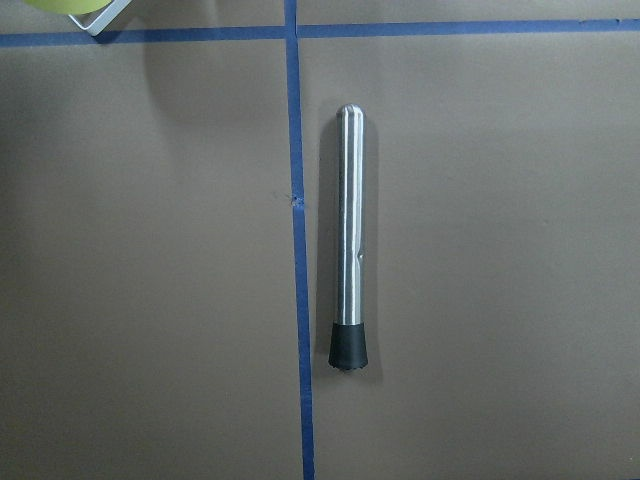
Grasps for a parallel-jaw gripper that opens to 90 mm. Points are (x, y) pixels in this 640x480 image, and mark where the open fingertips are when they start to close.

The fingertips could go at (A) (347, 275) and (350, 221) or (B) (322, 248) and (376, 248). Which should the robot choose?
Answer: B

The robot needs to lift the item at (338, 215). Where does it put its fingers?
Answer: [[322, 236], [376, 238]]

